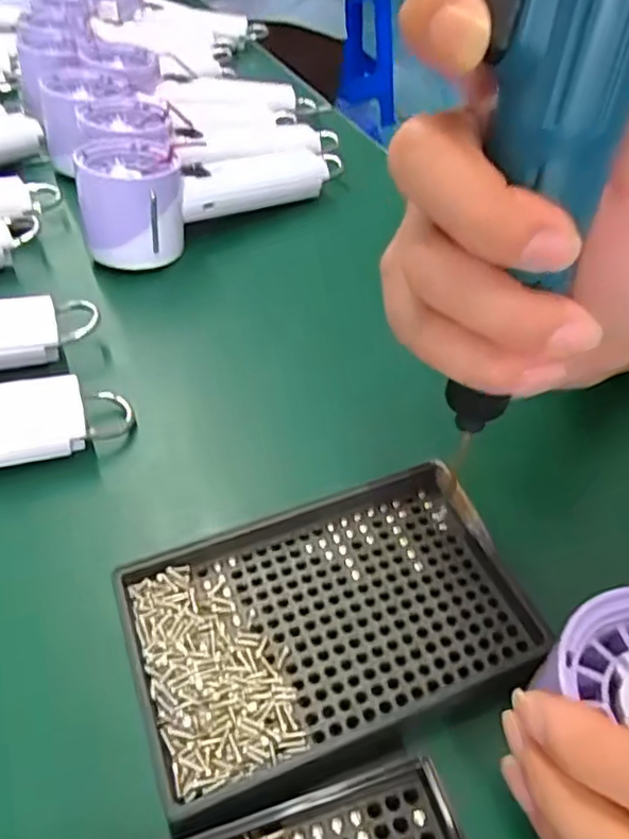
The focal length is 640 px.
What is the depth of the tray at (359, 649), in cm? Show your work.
Opposite edges: (152, 758), (545, 625)
Physical size ≈ 15.2 cm
Size in pixels = √((545 - 152)² + (758 - 625)²) = 415 px
Distance from the camera = focal length × physical size / size in pixels = 640 × 15.2 / 415 = 23.4 cm
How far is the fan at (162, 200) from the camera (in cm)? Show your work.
Opposite edges: (74, 169), (343, 169)
Physical size ≈ 18.7 cm
Size in pixels = 343 - 74 = 269 px
Distance from the camera = focal length × physical size / size in pixels = 640 × 18.7 / 269 = 44.5 cm
